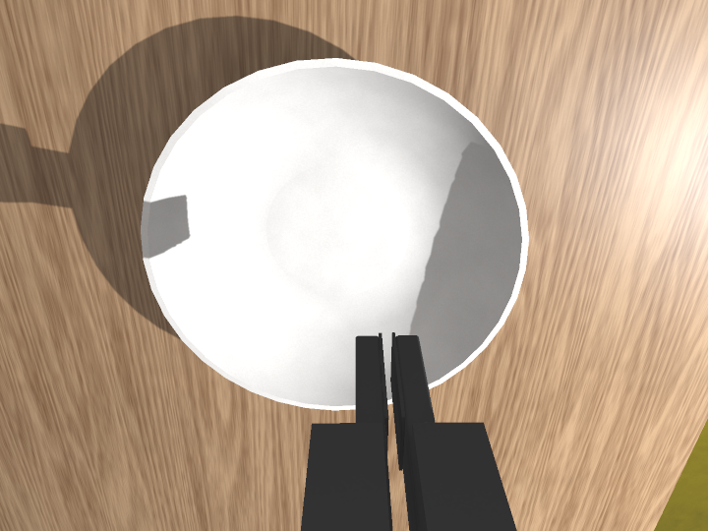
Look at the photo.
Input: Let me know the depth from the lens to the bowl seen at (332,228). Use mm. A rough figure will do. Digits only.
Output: 259
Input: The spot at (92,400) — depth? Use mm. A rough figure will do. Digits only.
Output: 318
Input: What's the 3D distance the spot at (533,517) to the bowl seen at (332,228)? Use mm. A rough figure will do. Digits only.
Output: 271
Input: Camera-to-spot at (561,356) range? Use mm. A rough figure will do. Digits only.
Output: 299
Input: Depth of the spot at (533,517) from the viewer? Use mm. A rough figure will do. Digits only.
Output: 365
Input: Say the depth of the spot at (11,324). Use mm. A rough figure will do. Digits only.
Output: 292
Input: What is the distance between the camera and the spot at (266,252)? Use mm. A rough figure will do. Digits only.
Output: 265
